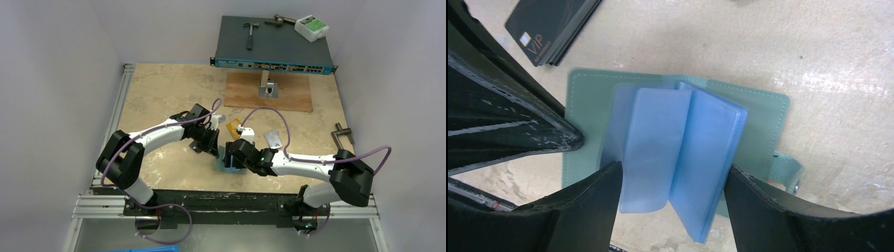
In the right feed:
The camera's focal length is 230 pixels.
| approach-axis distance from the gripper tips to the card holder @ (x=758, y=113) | 40 millimetres |
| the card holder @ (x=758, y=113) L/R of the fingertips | right |
